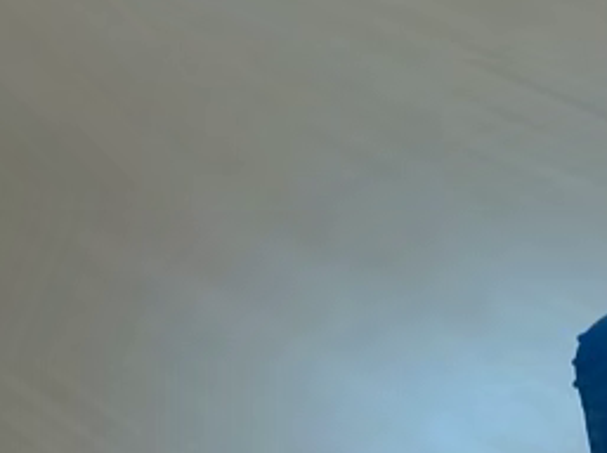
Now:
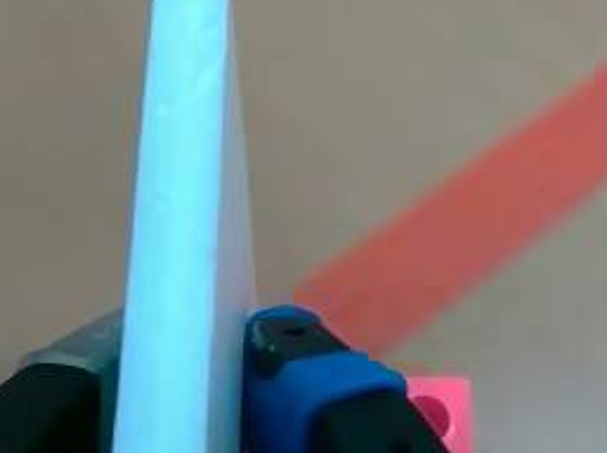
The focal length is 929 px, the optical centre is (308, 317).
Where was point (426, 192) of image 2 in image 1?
out of view
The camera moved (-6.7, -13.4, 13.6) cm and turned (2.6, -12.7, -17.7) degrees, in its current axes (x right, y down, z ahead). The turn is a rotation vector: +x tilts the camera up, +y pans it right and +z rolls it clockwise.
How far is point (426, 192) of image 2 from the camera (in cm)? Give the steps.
In image 1: out of view, so can't triangulate
Estimated depth ≈ 18.5 cm
